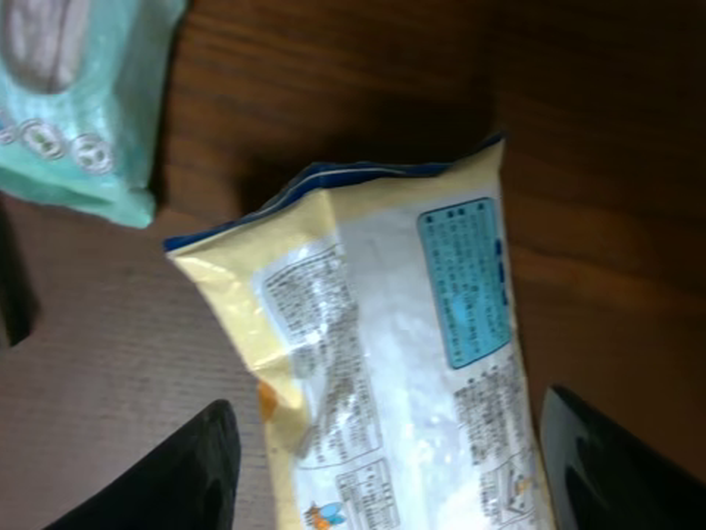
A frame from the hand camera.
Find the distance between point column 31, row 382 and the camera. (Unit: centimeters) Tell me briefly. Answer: The z-distance from the camera to point column 31, row 382 is 20.8 centimeters.
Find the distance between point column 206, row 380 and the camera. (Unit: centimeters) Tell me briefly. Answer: The z-distance from the camera to point column 206, row 380 is 21.4 centimeters.
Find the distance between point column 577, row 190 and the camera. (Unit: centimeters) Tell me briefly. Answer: The z-distance from the camera to point column 577, row 190 is 21.7 centimeters.
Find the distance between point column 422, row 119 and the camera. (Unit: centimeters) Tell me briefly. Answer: The z-distance from the camera to point column 422, row 119 is 20.7 centimeters.
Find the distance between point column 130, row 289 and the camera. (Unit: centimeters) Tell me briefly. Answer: The z-distance from the camera to point column 130, row 289 is 20.6 centimeters.
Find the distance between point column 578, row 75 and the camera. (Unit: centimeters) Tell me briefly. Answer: The z-distance from the camera to point column 578, row 75 is 21.0 centimeters.
